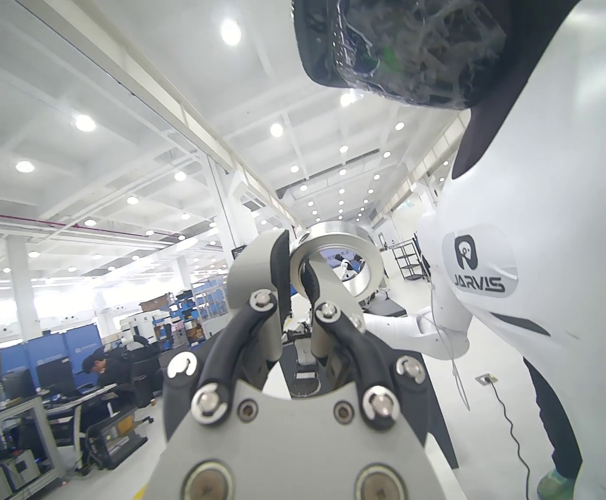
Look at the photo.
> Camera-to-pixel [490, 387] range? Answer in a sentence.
In this image, the depth of pixel [490, 387] is roughly 1.57 m.
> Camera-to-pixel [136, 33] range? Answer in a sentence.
In this image, the depth of pixel [136, 33] is roughly 2.41 m.
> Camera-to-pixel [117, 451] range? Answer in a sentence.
In this image, the depth of pixel [117, 451] is roughly 2.14 m.
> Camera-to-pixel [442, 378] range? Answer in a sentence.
In this image, the depth of pixel [442, 378] is roughly 1.90 m.
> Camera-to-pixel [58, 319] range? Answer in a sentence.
In this image, the depth of pixel [58, 319] is roughly 5.29 m.
